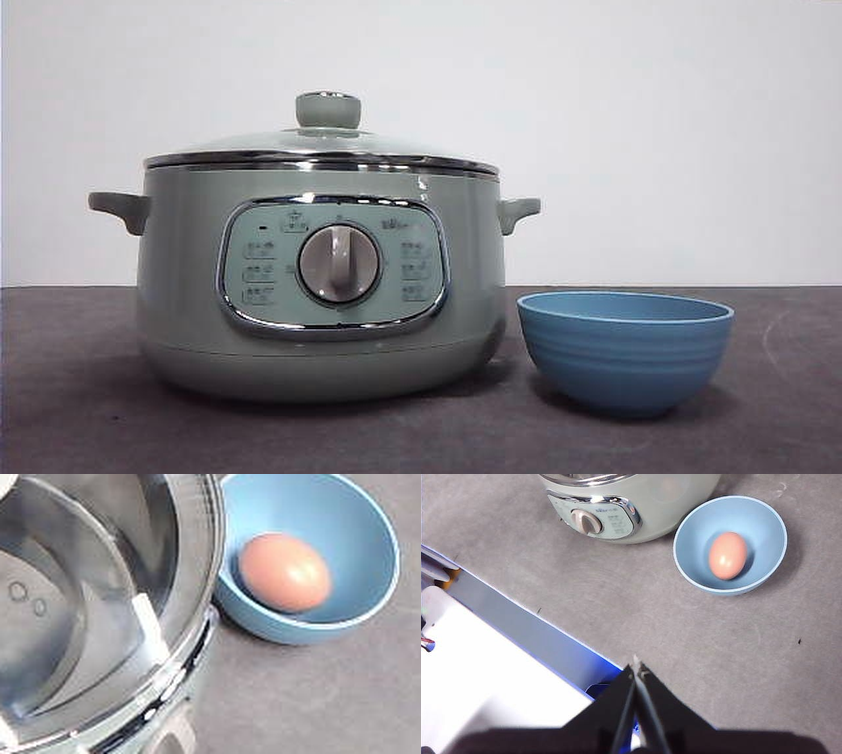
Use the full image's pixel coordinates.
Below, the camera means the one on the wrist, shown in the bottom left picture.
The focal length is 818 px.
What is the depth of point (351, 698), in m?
0.495
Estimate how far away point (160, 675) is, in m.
0.326
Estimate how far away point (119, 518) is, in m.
0.420
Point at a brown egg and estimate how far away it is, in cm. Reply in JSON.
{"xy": [283, 572], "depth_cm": 47.7}
